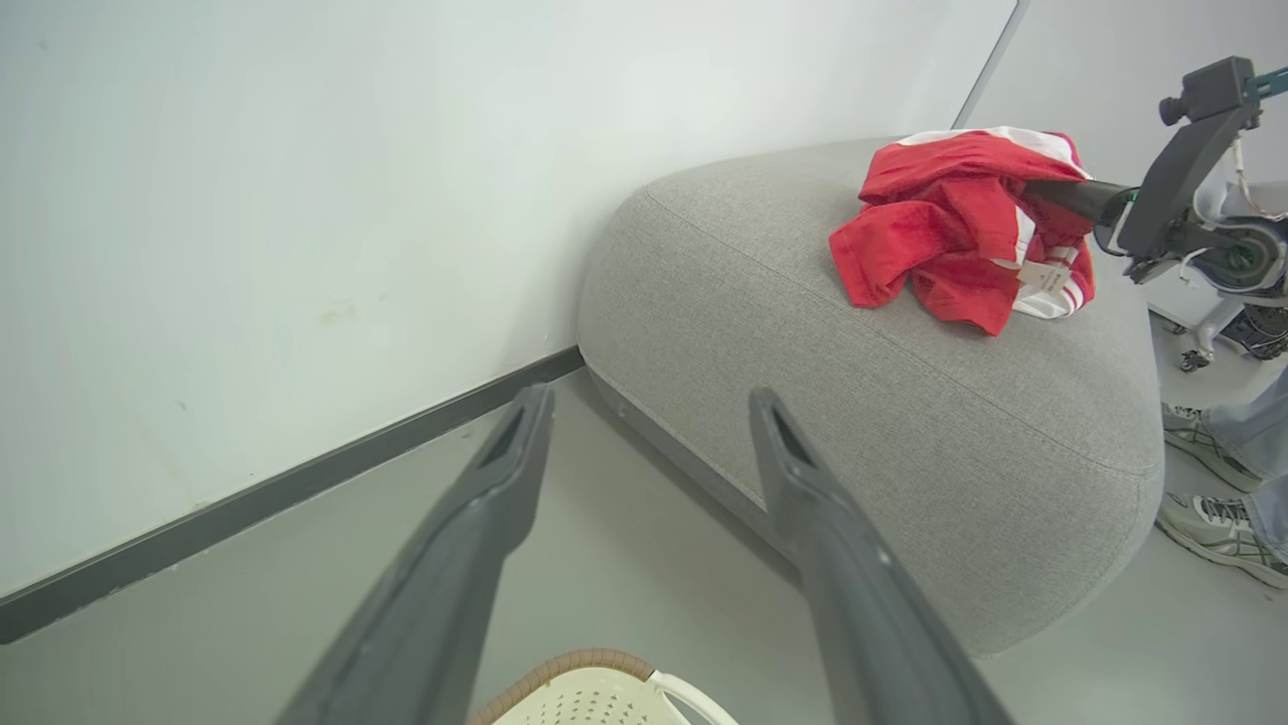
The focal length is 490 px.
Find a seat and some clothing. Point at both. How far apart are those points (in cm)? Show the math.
Seat: at (905, 422), depth ≈ 38.1 cm
Clothing: at (947, 233), depth ≈ 37.2 cm
Gap across the image ≈ 14.9 cm
Depth gap = 38.1 - 37.2 = 0.9 cm
Total distance = √(gap across the image² + depth gap²) = √(14.9² + 0.9²) = 14.9 cm
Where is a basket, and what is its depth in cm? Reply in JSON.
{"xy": [595, 694], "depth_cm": 35.4}
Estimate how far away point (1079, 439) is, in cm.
34.2
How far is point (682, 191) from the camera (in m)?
0.49
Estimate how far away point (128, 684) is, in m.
0.36
